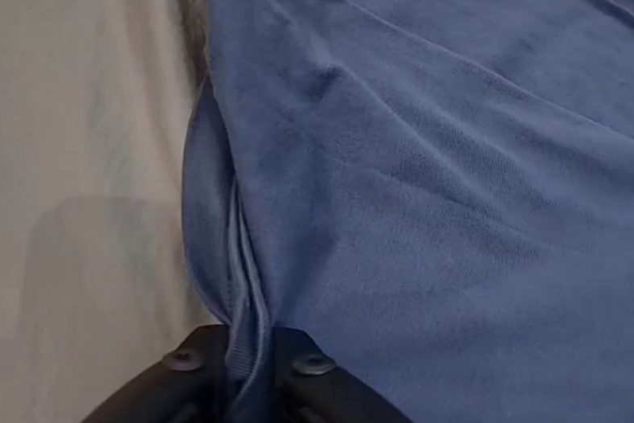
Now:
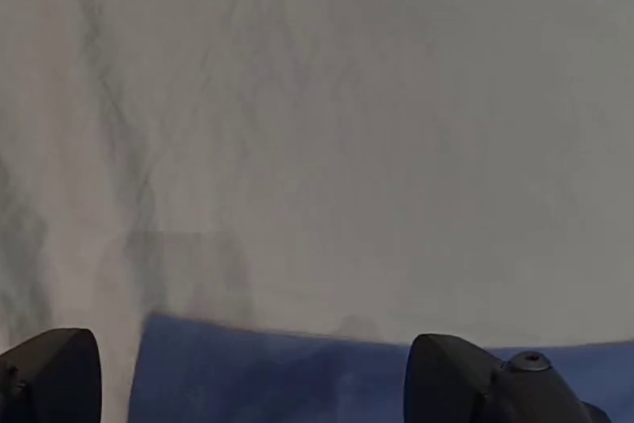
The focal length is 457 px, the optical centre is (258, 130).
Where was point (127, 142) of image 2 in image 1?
out of view
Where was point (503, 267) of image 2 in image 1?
[494, 3]
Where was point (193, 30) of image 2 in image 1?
out of view
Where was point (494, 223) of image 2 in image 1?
out of view
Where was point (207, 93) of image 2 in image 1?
out of view
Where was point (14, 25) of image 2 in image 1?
out of view
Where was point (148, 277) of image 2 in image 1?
out of view
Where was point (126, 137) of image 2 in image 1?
out of view
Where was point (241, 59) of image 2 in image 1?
out of view
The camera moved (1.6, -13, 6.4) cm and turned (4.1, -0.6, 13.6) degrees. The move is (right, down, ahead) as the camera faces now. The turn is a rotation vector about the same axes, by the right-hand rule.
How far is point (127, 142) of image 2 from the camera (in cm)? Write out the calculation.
In image 1: out of view, so can't triangulate
Depth: about 17.2 cm
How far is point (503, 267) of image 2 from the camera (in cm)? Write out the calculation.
In image 1: (494, 3)
Lens distortion: too large to triangulate
Depth: about 15.3 cm
